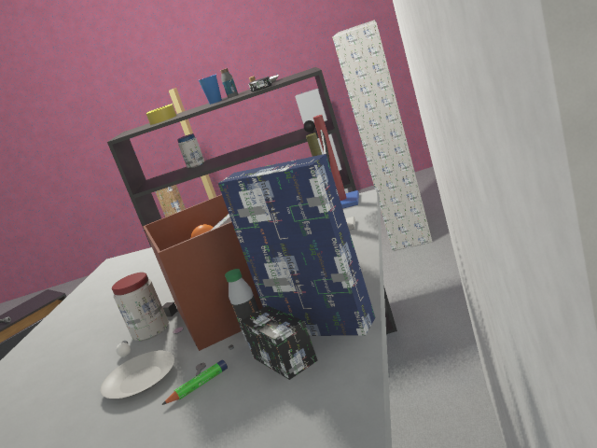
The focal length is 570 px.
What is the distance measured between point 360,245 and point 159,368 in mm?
556

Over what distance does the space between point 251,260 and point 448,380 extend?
1.301 m

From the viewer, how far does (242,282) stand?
107.2 centimetres

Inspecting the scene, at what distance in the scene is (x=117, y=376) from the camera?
1103mm

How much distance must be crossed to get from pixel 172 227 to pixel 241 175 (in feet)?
1.264

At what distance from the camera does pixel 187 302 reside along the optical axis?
3.603ft

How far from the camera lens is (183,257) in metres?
1.078

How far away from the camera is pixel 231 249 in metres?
1.111

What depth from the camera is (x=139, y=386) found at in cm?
105.5

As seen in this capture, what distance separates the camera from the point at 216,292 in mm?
1117

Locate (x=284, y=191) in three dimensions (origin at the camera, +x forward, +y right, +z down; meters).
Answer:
(0.943, -0.024, -0.053)

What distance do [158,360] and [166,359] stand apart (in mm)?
25

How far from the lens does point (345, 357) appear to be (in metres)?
0.953

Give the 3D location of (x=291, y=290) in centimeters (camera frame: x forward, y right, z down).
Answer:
(102.4, -1.3, 12.0)

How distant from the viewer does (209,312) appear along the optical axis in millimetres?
1119

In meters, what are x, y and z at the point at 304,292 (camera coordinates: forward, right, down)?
(1.014, 0.011, 0.122)

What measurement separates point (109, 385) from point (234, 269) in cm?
32.8

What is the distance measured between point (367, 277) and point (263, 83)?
1171mm
